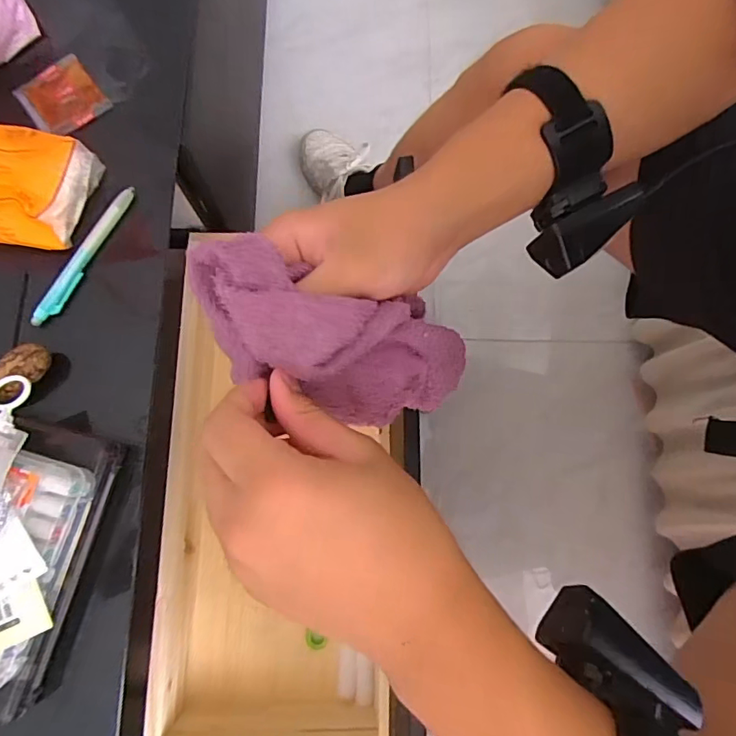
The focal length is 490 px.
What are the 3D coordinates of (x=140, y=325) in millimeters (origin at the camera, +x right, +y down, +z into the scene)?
(-310, -58, 675)

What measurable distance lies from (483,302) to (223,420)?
2.212 ft

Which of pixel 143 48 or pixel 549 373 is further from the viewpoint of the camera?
pixel 549 373

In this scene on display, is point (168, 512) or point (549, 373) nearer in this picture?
point (168, 512)

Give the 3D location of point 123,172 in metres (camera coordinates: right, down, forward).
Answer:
(-0.332, -0.266, 0.672)

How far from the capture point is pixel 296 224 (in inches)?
9.78

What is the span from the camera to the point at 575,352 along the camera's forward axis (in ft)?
2.630

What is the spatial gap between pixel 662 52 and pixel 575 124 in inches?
2.91

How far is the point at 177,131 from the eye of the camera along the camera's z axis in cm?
70.6

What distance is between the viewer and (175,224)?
1.945 feet

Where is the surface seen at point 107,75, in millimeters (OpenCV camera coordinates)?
(-338, -380, 643)

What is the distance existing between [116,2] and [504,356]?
0.729 m

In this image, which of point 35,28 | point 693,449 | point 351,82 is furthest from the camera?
point 351,82

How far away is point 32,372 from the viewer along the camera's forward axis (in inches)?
15.18

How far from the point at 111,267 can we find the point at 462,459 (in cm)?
57.1

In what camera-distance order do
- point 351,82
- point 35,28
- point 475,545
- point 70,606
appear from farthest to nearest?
1. point 351,82
2. point 475,545
3. point 35,28
4. point 70,606

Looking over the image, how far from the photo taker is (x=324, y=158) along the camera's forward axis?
2.604 ft

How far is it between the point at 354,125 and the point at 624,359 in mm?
594

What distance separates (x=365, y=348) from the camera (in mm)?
235

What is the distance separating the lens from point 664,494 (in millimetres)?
697

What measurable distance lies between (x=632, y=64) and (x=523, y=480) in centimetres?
60.8

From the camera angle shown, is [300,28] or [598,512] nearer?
[598,512]

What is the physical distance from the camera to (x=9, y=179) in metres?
0.391
